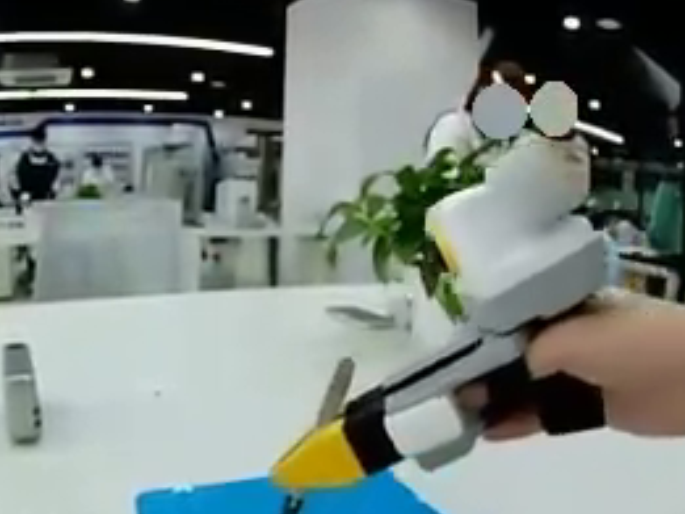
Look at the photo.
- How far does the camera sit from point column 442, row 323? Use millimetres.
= 836
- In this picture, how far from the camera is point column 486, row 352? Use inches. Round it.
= 9
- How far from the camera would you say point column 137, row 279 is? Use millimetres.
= 1700
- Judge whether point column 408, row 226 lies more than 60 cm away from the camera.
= Yes
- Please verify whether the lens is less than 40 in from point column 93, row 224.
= No
